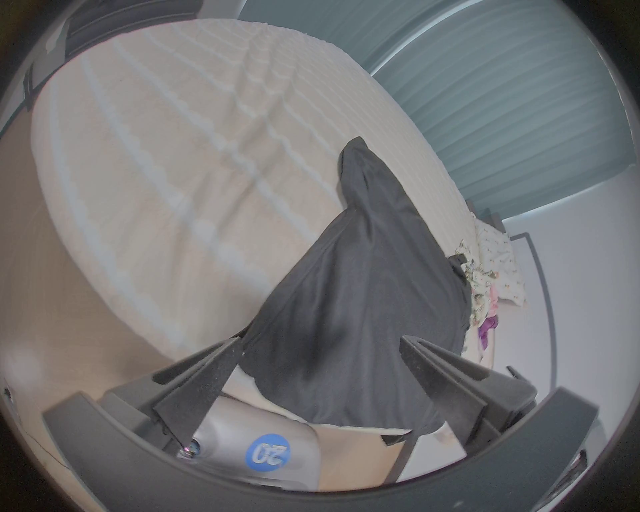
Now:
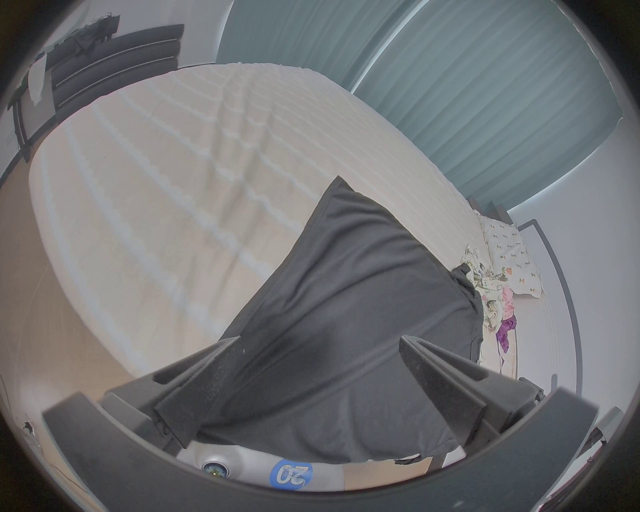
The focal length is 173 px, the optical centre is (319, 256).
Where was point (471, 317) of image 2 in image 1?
[462, 306]
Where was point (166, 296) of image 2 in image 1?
[167, 211]
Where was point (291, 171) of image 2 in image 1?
[312, 124]
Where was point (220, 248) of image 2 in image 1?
[236, 172]
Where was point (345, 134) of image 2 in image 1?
[363, 108]
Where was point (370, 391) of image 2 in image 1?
[372, 352]
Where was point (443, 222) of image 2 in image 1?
[443, 212]
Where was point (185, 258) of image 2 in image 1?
[196, 175]
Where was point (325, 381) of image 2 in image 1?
[332, 330]
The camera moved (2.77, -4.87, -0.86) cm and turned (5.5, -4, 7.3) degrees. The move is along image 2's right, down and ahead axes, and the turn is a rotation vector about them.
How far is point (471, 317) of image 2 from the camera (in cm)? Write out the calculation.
Same point in image 1: (462, 306)
Lens distortion: too large to triangulate
Depth by eye ≈ 38.1 cm
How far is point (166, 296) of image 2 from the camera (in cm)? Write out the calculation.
Same point in image 1: (167, 211)
Lens distortion: too large to triangulate
Depth by eye ≈ 13.1 cm
